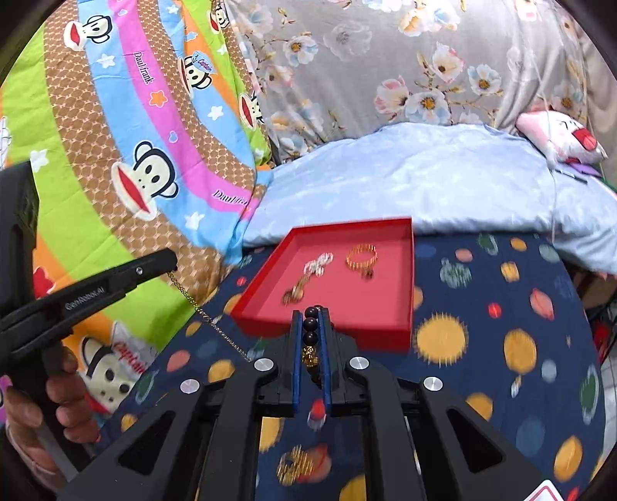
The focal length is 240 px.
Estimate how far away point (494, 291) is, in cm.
25.9
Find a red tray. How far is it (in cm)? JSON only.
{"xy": [371, 310], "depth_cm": 31.3}
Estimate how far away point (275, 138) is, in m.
1.066
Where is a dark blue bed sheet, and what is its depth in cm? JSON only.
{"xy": [504, 334], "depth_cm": 20.5}
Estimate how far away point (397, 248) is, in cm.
40.5
